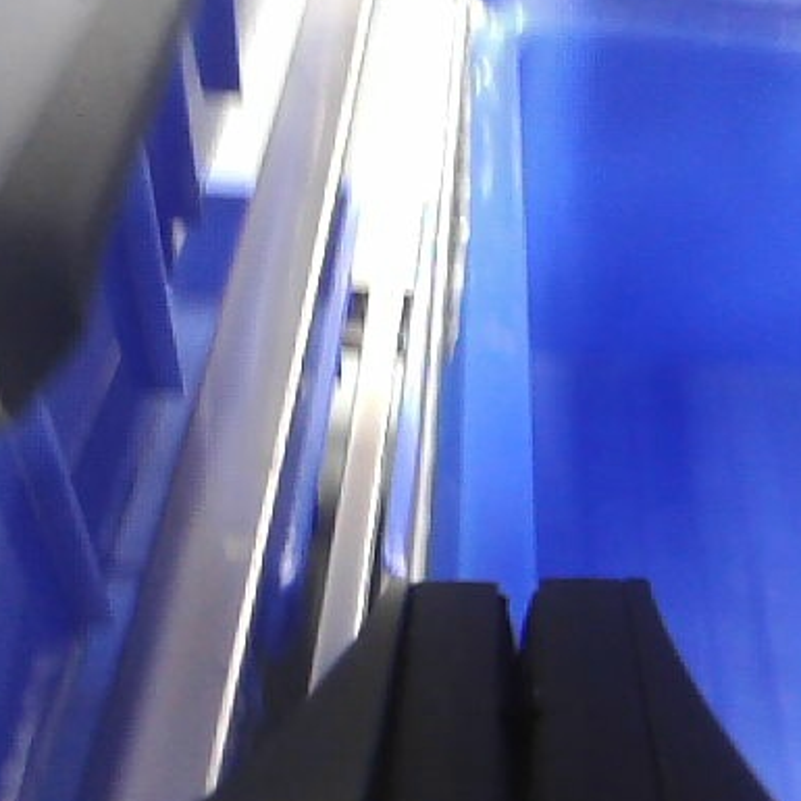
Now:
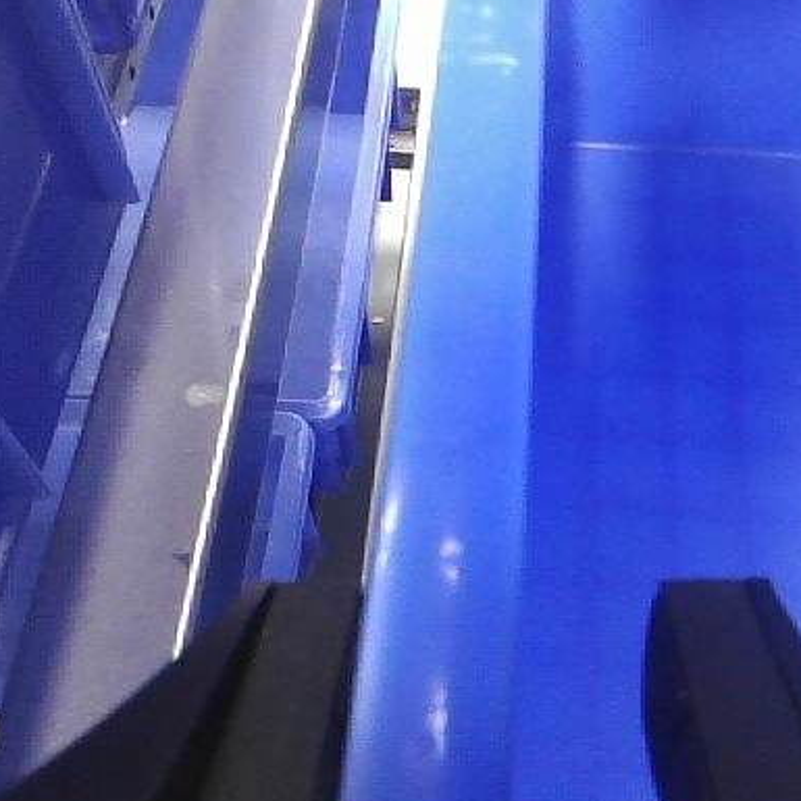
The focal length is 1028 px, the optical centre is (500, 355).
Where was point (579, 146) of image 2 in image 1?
[532, 362]
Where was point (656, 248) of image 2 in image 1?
[591, 443]
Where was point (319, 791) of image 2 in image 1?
on the gripper
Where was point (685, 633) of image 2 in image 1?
on the gripper
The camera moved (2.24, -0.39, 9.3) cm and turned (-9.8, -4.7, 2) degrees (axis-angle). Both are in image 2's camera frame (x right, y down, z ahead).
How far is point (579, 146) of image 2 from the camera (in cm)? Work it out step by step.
In image 1: (532, 362)
Lens distortion: small
With the camera's turn undone = (532, 362) rotated by (9.8, 4.7, -2) degrees = (615, 181)
Disparity in x = 615 - 579 = 36 px
Pixels from centre = 615 - 500 = 115 px
Depth = (focal length * move right - pixels from centre * move ahead) / disparity = (1028 * 2.24 - 115 * 9.3) / 36 = (2302.72 - 1069.5) / 36 = 1233.22 / 36 = 34.3 cm
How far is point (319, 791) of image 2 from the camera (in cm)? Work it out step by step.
In image 1: it moves with the camera, so can't triangulate
Depth by eye ≈ 8.5 cm
